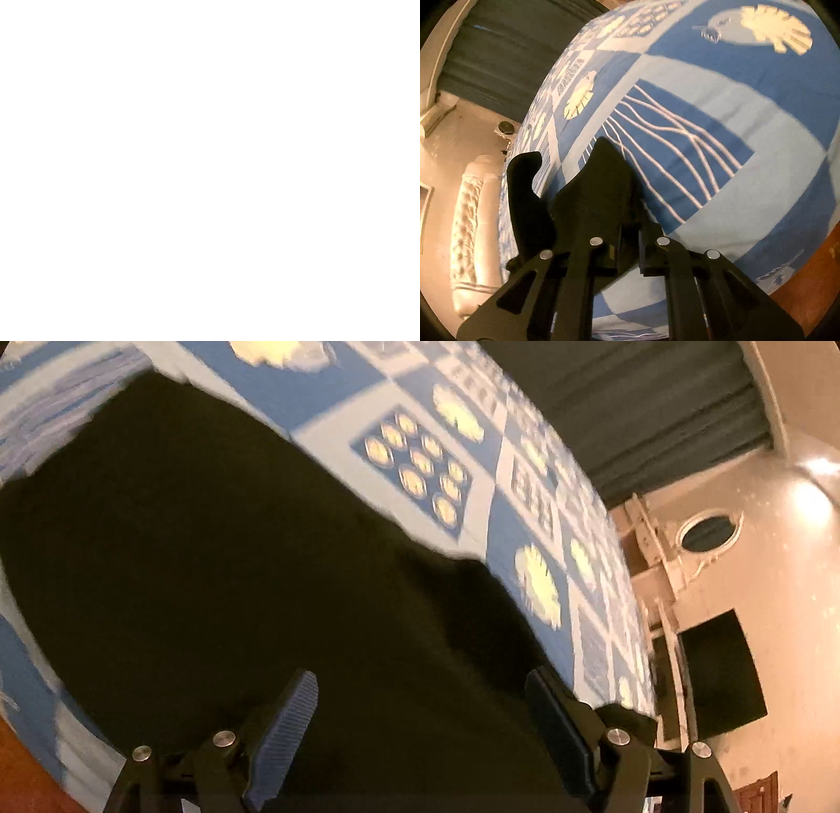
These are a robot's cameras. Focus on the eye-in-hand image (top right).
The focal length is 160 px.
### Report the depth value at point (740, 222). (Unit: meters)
0.084 m

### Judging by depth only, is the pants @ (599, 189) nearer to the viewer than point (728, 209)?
No

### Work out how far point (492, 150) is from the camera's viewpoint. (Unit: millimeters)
1781 mm

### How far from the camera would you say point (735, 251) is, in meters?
0.082 m

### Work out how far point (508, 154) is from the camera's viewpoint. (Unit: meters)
1.621 m

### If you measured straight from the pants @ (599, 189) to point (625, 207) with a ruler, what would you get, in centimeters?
4.1 cm

